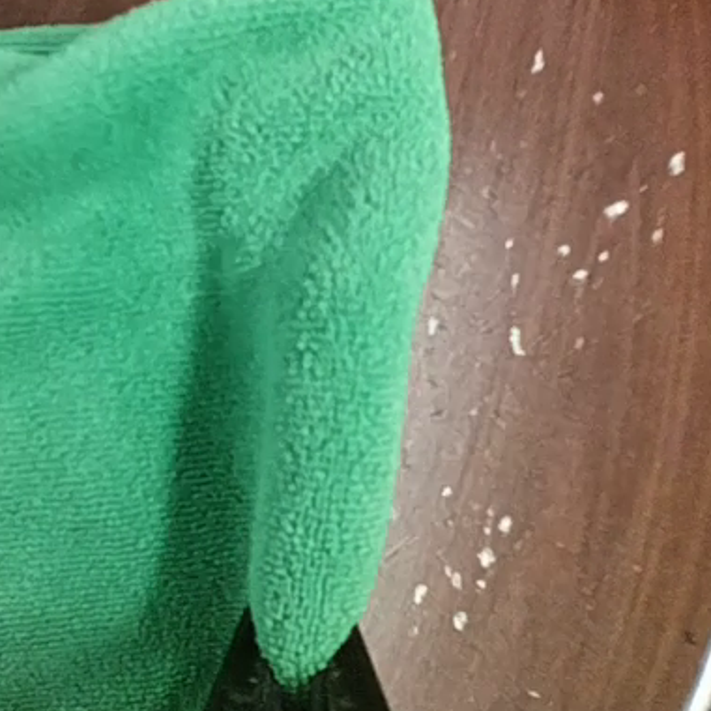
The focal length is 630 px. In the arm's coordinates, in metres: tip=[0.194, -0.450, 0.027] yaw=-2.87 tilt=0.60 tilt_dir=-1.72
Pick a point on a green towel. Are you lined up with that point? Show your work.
Green towel: pixel (45, 307)
Where the gripper would land, going straight down: (270, 599)
Gap right in the picture: about -0.039 m
Gap up in the picture: about 0.052 m
Picture right, in the arm's axes = (cos(yaw), sin(yaw)) = (cos(-2.87), sin(-2.87)) = (-0.963, -0.268)
Picture up, in the arm's axes = (-sin(yaw), cos(yaw)) = (0.268, -0.963)
Move = gap right * picture right + gap up * picture up = -0.039 * (-0.963, -0.268) + 0.052 * (0.268, -0.963) = (0.051, -0.040) m
Goal = tip + move = (0.194, -0.450) + (0.051, -0.040) = (0.245, -0.490) m
Length of the move = sqrt(0.051^2 + (-0.040)^2) = 0.065 m
Lined up (within 0.02 m)? 0.065 >= 0.02, so no
